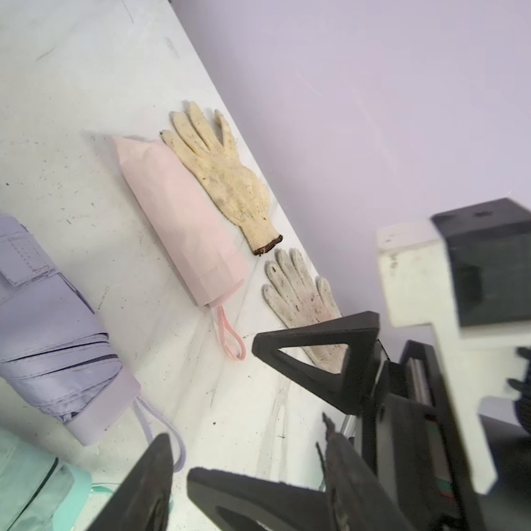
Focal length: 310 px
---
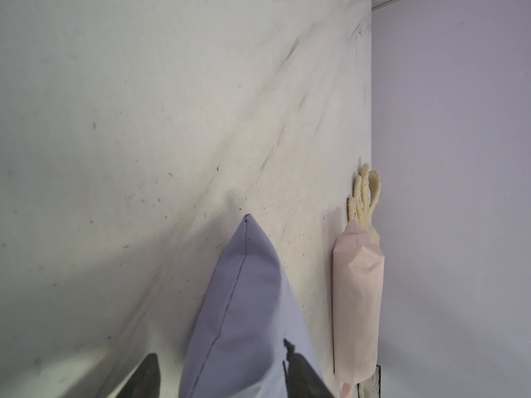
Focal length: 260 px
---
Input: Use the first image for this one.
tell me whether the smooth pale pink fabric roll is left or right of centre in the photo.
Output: Left.
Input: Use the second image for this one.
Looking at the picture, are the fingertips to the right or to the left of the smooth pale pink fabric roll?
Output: Left.
